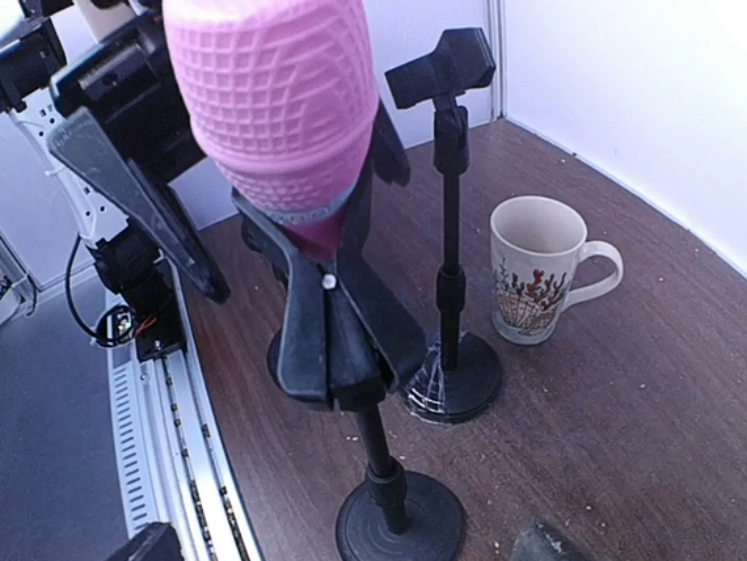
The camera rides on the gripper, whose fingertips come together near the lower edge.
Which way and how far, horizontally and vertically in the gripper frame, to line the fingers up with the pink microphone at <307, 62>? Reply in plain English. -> The sideways and vertical offset from the gripper's axis to the pink microphone at <307, 62> is 0.8 centimeters to the left and 10.0 centimeters up.
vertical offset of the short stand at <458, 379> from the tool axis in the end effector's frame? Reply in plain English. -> For the arm to point straight at the short stand at <458, 379>, its up/down shift in the end effector's frame is 14.2 centimeters down.
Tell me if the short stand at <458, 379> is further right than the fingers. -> Yes
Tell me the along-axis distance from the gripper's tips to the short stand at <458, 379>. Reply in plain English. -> The gripper's remaining advance to be level with the short stand at <458, 379> is 29.7 centimeters.
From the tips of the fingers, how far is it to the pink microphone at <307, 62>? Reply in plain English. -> The gap from the gripper tips to the pink microphone at <307, 62> is around 10.3 centimeters.
